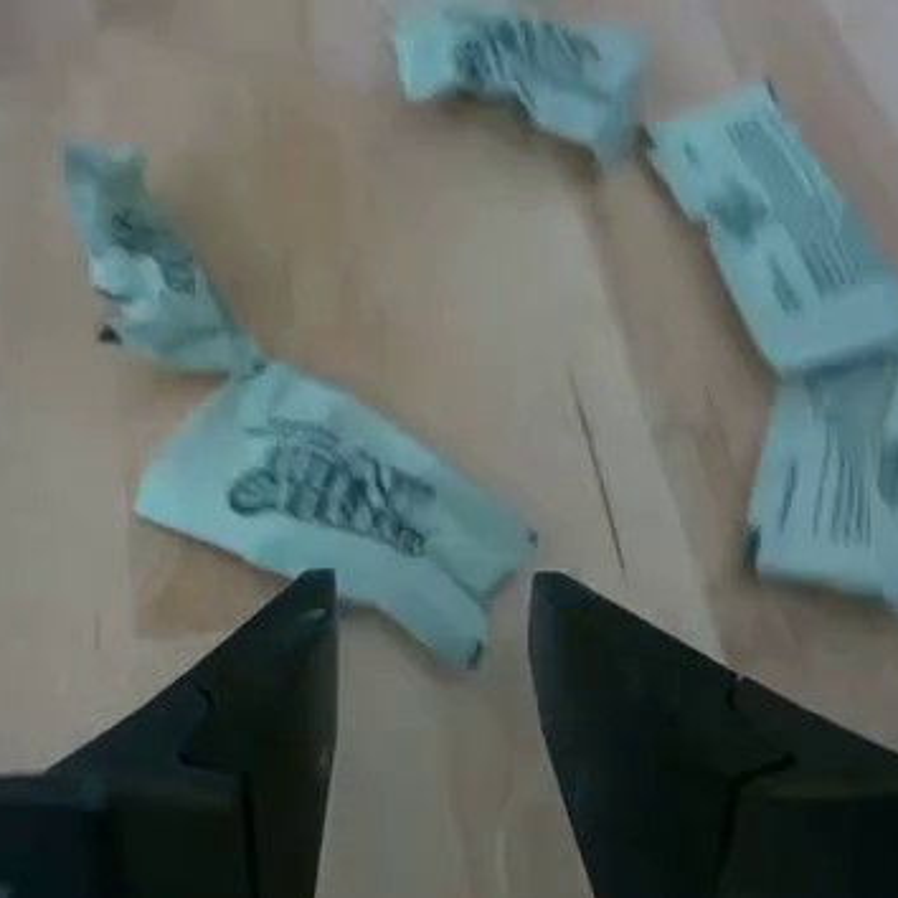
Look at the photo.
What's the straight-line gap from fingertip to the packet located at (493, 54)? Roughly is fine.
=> 4 inches
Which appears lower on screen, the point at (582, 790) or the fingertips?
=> the point at (582, 790)
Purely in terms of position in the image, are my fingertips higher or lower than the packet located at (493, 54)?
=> lower
